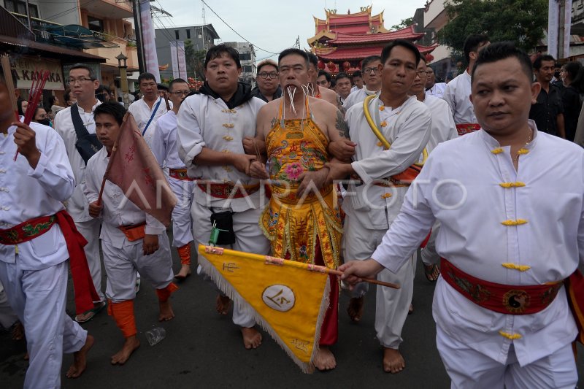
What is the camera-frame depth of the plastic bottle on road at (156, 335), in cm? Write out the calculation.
Edges: (146, 340), (165, 330)
Actual span across the view ≈ 17.0 cm
Span in pixels = sqrt((165 - 146)^2 + (340 - 330)^2) = 21 px
Focal length ≈ 430 px
Distance from the camera = focal length * actual span / span in pixels = 430 * 17.0 / 21 = 348.1 cm
